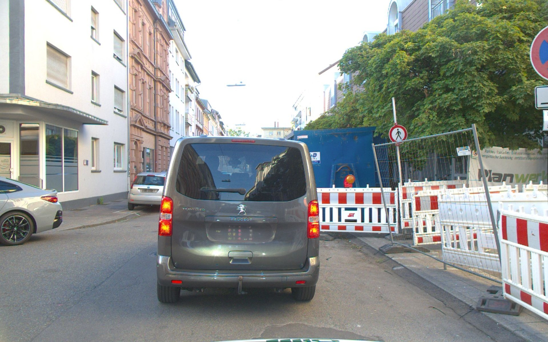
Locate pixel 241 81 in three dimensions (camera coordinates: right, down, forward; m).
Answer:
(-2.60, -5.86, 32.70)

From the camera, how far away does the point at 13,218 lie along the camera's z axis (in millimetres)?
9417

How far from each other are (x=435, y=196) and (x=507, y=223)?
3.83 meters

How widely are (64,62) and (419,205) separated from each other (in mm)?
14687

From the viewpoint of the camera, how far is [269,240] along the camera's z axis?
4.98 meters

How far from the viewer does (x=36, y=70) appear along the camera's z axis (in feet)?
49.0

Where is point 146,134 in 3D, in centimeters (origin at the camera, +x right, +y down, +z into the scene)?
(-876, -212, 3064)

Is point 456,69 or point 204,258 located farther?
point 456,69

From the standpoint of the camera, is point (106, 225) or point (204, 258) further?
point (106, 225)

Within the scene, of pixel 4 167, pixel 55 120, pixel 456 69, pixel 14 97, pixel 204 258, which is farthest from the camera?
pixel 55 120

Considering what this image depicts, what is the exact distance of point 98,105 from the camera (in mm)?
21213

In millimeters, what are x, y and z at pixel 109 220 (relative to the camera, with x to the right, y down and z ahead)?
(-5250, 1551, 14344)

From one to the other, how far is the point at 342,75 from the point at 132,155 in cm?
1720

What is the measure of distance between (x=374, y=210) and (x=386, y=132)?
79.1 inches

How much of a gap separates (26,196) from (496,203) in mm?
8963

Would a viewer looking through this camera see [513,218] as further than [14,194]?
No

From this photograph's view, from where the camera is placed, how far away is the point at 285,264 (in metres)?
4.97

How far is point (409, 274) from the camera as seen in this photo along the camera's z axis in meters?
6.99

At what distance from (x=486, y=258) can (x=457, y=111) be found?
179 inches

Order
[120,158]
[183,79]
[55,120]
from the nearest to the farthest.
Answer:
1. [55,120]
2. [120,158]
3. [183,79]

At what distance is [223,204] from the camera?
485 cm

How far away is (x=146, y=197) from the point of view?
1767 centimetres

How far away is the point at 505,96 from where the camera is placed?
30.6 feet
